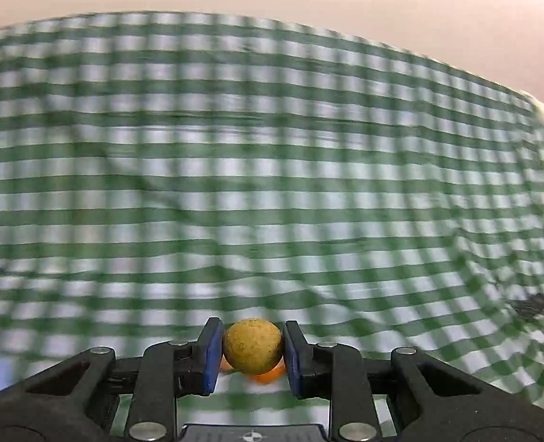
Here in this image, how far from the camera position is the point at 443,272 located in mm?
583

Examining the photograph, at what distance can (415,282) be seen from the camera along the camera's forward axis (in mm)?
563

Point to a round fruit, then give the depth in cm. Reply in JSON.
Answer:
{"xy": [252, 345], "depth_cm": 12.7}

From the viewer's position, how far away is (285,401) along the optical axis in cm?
33.8

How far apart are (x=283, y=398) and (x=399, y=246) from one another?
1.231 feet

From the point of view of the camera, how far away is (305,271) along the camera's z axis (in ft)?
1.853

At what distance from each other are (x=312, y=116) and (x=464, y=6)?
642 mm

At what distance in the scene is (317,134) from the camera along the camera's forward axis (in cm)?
64.9

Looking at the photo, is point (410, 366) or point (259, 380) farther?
point (259, 380)

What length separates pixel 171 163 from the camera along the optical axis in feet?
1.890

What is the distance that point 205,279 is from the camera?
1.711ft

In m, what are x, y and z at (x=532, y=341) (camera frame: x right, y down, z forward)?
(0.406, 0.176, 0.418)

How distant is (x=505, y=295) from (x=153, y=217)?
0.643m

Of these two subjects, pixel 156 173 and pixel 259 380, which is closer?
pixel 259 380

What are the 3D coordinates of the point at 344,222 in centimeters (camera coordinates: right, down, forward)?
(12.8, 0.1, 62.3)

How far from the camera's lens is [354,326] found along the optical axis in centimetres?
46.0

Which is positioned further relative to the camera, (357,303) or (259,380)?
(357,303)

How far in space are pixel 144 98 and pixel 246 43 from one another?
213mm
